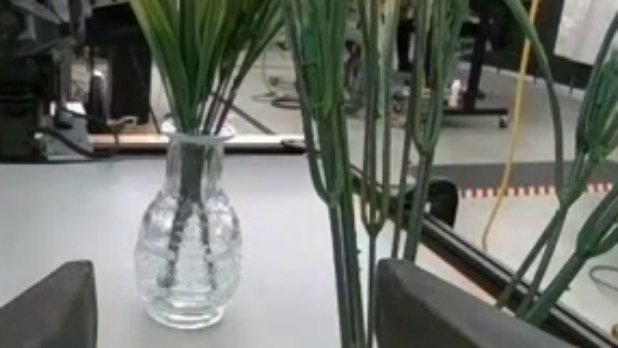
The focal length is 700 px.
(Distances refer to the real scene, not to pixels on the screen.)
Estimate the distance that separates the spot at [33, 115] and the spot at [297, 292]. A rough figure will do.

The spot at [297, 292] lies at a distance from the spot at [33, 115] of about 379 mm.

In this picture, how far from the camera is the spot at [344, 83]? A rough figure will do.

Seen from the camera, the spot at [344, 83] lies at a depth of 217 mm.

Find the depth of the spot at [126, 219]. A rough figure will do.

Relative to the camera, the spot at [126, 219] sits at a depth of 613 mm.

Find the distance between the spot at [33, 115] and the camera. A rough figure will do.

Along the camera's viewing axis, the spot at [33, 115] is 720 mm out.

